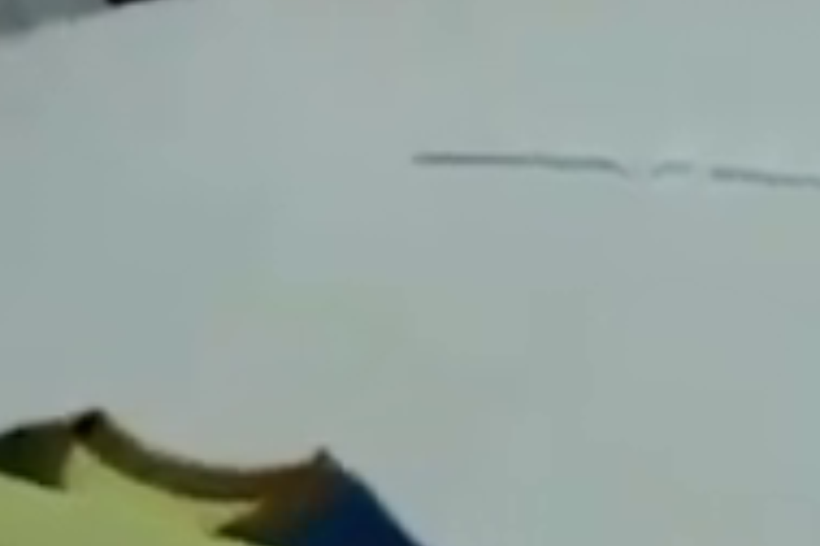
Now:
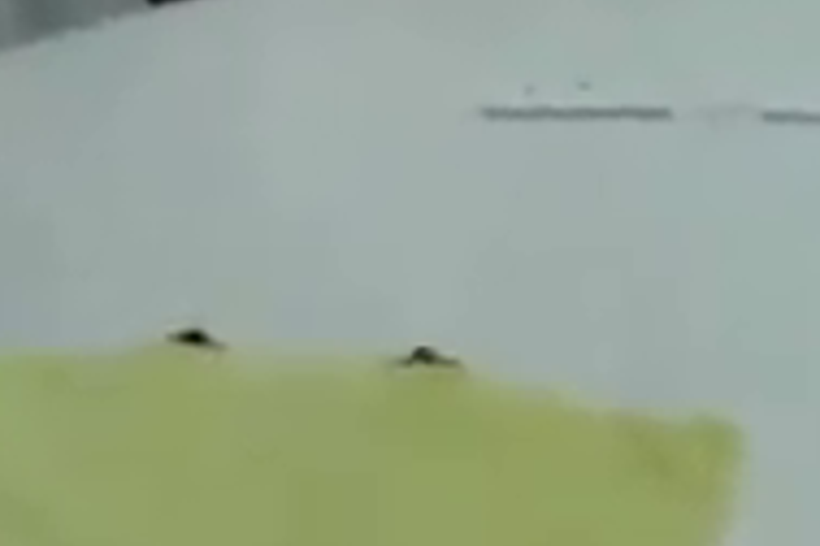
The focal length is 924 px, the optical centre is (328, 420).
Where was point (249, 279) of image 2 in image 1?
[163, 346]
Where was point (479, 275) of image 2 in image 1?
[397, 358]
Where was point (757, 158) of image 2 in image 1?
[704, 224]
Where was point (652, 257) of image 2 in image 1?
[583, 345]
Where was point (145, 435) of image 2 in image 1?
[43, 531]
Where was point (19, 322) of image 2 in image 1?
out of view
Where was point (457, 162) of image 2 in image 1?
[388, 216]
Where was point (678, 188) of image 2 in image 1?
[618, 259]
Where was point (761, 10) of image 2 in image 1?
[721, 44]
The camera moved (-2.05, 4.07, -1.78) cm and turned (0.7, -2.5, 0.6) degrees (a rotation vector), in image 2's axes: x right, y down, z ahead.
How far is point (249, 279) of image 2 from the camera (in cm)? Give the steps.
In image 1: (163, 346)
Lens distortion: small
Without the rotation = (163, 346) rotated by (-0.7, 2.5, -0.6) degrees = (204, 359)
Disparity in y = 359 - 279 = 80 px
Pixels from centre = 359 - 420 = -61 px
Depth = (focal length * move down - pixels from centre * move ahead) / disparity = (924 * 4.07 - (-61) * (-1.78)) / 80 = (3760.68 - 108.58) / 80 = 3652.1 / 80 = 45.7 cm
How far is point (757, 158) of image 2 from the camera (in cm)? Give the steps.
In image 1: (704, 224)
Lens distortion: too large to triangulate
Depth by eye ~ 40.0 cm
